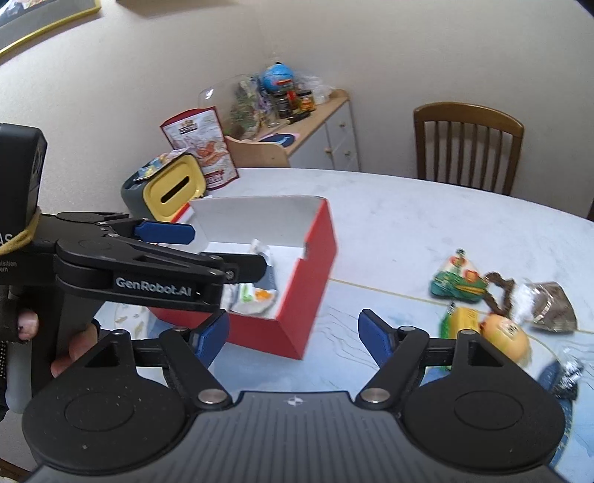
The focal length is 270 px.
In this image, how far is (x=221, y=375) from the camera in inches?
13.84

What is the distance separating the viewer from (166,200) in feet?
2.031

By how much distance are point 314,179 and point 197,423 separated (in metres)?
0.643

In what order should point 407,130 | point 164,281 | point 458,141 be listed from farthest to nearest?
point 407,130
point 458,141
point 164,281

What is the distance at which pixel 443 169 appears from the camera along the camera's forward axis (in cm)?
101.6

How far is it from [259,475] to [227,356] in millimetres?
370

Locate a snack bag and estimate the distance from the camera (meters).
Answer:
[200, 145], 0.661 meters

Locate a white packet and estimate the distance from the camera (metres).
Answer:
(256,293), 0.385 metres

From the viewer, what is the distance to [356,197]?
1.854 ft

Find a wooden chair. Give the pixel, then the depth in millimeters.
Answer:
(468, 113), 788 millimeters

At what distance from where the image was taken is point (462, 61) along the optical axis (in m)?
0.732

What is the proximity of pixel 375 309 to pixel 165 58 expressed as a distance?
0.904m

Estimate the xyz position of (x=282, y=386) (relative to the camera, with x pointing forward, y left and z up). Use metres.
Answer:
(0.322, 0.014, -0.176)

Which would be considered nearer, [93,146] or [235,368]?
[235,368]

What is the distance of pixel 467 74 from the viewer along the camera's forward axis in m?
0.760

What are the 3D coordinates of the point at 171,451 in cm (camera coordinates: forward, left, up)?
(3.7, 2.2, -3.7)

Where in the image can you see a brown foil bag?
[549, 306]

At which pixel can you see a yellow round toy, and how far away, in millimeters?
(506,334), 241 millimeters

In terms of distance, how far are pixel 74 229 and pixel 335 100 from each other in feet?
3.733

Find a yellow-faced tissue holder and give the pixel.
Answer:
(174, 187)

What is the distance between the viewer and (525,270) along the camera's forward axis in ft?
1.091

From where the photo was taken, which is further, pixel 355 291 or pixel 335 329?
pixel 355 291

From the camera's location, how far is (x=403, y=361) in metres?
0.071
